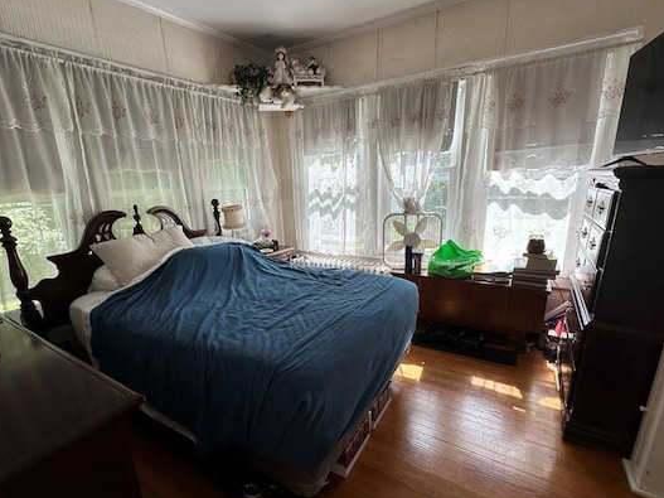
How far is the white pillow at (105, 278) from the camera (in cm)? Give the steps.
Edges: (88, 287), (121, 287)
Actual size ≈ 21.5 cm
Size in pixels = 121 - 88 = 33 px
Focal length ≈ 330 px
Depth = focal length × actual size / size in pixels = 330 × 21.5 / 33 = 215.0 cm
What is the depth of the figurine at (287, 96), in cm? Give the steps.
Edges: (281, 83), (291, 110)
Actual size ≈ 25.5 cm
Size in pixels = √((291 - 281)² + (110 - 83)²) = 29 px
Depth = focal length × actual size / size in pixels = 330 × 25.5 / 29 = 290.2 cm
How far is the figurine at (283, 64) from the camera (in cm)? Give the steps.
Edges: (281, 46), (282, 85)
Actual size ≈ 34.7 cm
Size in pixels = √((282 - 281)² + (85 - 46)²) = 39 px
Depth = focal length × actual size / size in pixels = 330 × 34.7 / 39 = 293.6 cm
